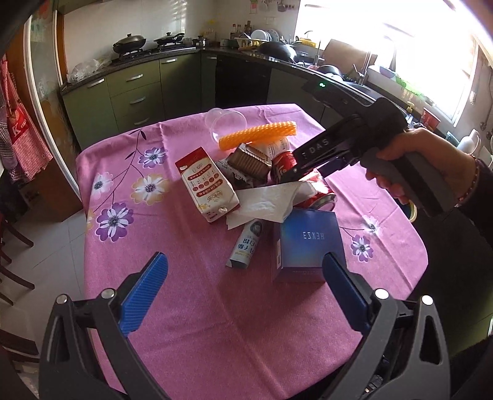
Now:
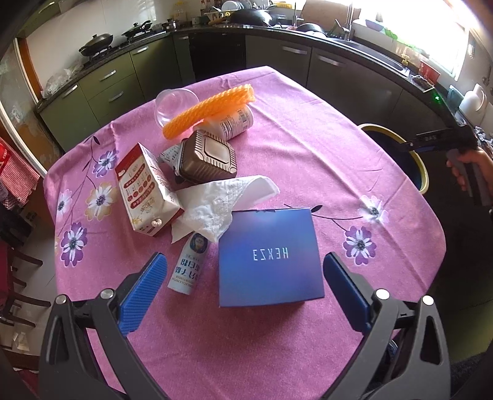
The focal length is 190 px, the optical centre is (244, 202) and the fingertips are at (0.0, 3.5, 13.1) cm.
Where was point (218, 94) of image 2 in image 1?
[271, 124]
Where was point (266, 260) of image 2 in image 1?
[312, 239]
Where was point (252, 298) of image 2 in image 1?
[304, 262]
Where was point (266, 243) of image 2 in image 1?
[311, 229]
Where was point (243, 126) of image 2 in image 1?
[281, 152]
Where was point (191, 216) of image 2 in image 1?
[252, 208]
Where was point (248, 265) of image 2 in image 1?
[301, 241]
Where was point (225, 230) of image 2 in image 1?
[287, 216]
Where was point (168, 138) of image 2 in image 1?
[222, 149]
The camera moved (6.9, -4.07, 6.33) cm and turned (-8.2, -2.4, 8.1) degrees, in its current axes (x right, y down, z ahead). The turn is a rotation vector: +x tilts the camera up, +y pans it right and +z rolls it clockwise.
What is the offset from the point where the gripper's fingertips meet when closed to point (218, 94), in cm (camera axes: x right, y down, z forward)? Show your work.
Same point in image 1: (271, 124)
Lens distortion: too large to triangulate
Depth ≈ 21.1 cm
Right of the camera ≈ -3.3 cm
Down from the camera ≈ -13.6 cm
Offset = (right, down, depth) - fingertips = (-3.3, -13.6, 21.1) - (0.0, 3.5, 13.1) = (-3.3, -17.1, 8.0) cm
Would the fingertips close on that exact spot? no
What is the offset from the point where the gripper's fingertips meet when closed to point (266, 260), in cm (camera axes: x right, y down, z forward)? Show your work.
Same point in image 1: (312, 239)
Lens distortion: small
With the camera's turn undone = (312, 239) rotated by (8.2, 2.4, -8.1) degrees = (323, 201)
Shift in y = 201 - 260 = -59 px
Pixels from centre = 201 - 202 = -1 px
Depth = (focal length × move down - pixels from centre × move ahead) / shift = (190 × (-4.07) - (-1) × 6.33) / (-59) = (-773.3 - (-6.33)) / (-59) = -766.97 / (-59) = 13.0 cm
Right of the camera = (x - centre x) × depth / focal length = (266 - 244) × 13.0 / 190 = 1.5 cm
Down from the camera = (y - centre y) × depth / focal length = (260 - 202) × 13.0 / 190 = 4.0 cm
Offset = (right, down, depth) - fingertips = (1.5, 4.0, 13.0) - (0.0, 3.5, 13.1) = (1.5, 0.5, -0.1) cm
Would the fingertips close on that exact spot? yes
